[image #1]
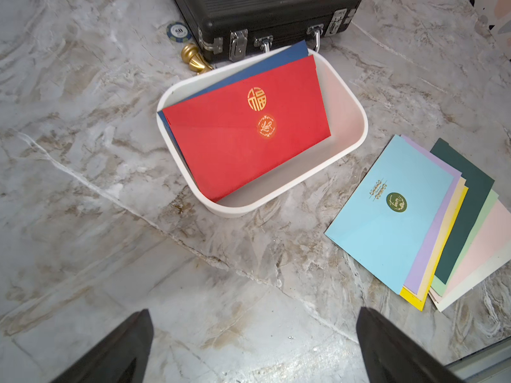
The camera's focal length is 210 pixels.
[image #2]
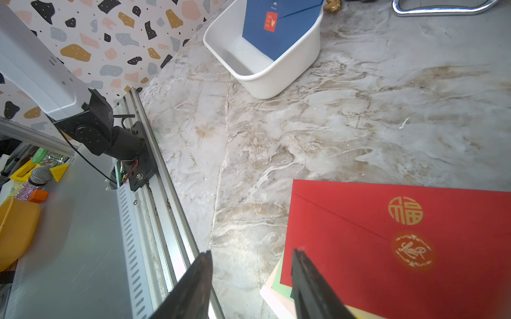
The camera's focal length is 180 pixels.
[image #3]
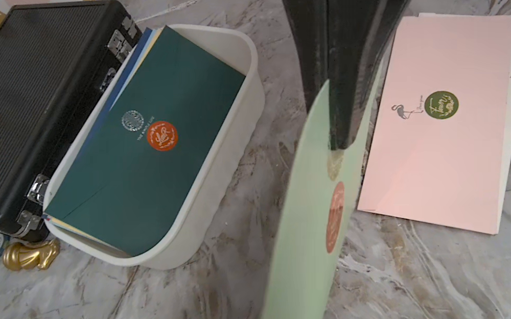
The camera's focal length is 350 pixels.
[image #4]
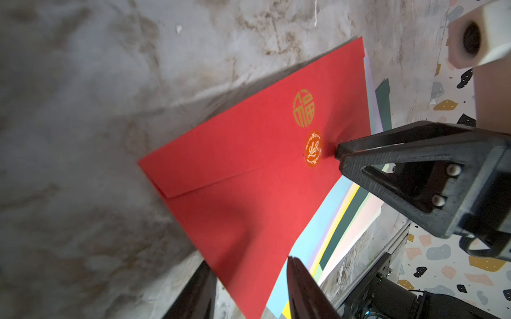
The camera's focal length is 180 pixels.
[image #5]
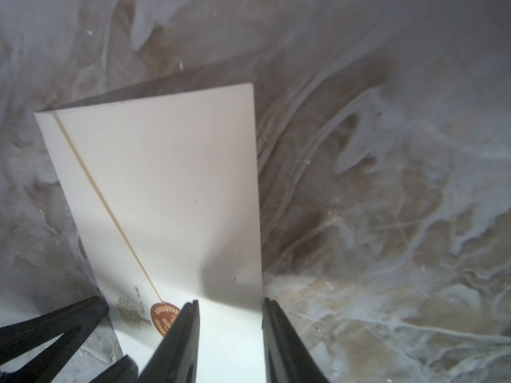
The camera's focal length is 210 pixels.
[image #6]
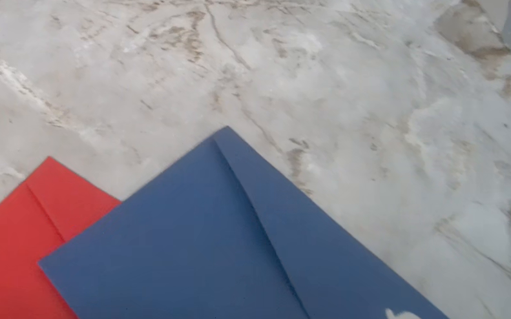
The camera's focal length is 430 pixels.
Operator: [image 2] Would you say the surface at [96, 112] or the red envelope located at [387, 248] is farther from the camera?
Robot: surface at [96, 112]
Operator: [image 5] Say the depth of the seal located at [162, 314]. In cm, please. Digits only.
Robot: 12.5
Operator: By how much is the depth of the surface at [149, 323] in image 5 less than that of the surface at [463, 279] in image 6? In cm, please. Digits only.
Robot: 8.4
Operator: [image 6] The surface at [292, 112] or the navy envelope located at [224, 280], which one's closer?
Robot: navy envelope located at [224, 280]
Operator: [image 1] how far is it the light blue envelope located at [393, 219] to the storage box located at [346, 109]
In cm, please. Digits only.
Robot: 16.3
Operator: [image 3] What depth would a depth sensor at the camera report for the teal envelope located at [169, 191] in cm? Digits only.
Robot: 35.3
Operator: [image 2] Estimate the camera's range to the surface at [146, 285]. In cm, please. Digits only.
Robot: 27.8
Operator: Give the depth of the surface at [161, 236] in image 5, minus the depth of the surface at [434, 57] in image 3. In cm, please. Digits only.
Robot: -25.4
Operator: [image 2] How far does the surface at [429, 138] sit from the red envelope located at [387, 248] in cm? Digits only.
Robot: 12.4
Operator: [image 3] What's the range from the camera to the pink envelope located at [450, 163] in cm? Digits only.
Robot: 30.2
